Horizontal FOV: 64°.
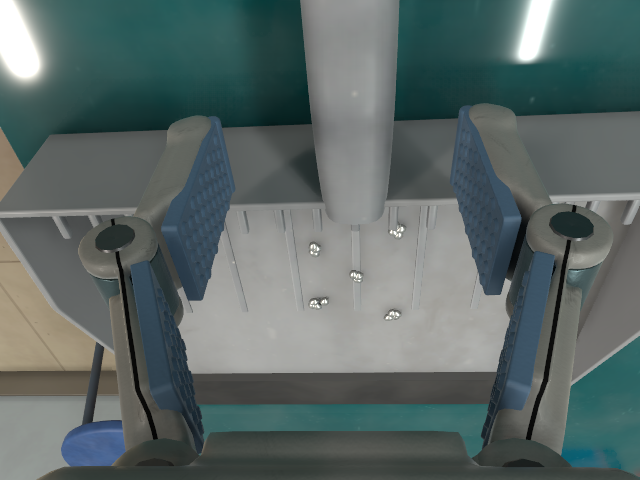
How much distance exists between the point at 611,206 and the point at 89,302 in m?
0.231

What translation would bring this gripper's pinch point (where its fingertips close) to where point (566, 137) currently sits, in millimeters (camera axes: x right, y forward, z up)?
(81, 46, 18)

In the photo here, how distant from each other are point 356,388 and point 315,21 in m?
0.253

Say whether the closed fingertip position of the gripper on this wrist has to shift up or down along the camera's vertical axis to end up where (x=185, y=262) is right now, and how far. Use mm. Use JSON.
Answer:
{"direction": "down", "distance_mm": 23}

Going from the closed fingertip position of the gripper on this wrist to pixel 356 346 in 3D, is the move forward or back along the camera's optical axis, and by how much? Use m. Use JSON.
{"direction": "forward", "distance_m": 0.159}

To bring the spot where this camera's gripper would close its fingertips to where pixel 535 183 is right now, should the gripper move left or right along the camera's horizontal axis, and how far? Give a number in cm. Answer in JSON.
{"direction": "right", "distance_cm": 4.0}

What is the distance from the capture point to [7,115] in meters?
0.201

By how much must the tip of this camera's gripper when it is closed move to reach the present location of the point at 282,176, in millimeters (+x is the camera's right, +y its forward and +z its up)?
(-18, 40, 4)

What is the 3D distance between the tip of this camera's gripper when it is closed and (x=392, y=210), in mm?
36

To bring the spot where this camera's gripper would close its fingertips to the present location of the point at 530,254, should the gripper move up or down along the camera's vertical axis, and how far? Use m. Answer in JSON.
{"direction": "down", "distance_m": 0.020}

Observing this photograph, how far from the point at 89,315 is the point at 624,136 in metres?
0.226

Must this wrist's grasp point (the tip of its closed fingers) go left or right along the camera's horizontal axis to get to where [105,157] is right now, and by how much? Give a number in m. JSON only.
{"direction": "left", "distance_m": 0.085}

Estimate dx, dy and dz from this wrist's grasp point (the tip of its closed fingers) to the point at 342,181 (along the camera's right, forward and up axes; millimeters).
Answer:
(1, 17, 0)

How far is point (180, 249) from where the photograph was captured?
11.0cm

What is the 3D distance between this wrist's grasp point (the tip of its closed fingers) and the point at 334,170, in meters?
0.014

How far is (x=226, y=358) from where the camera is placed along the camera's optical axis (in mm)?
307

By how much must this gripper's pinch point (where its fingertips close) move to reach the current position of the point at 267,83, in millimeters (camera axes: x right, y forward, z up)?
(-24, 53, 39)

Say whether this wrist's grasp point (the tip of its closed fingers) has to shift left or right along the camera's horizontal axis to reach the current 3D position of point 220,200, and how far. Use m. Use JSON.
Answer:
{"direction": "left", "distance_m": 0.031}

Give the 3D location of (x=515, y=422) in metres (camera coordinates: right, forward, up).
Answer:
(0.030, 0.079, -0.028)

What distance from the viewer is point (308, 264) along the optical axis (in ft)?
0.817
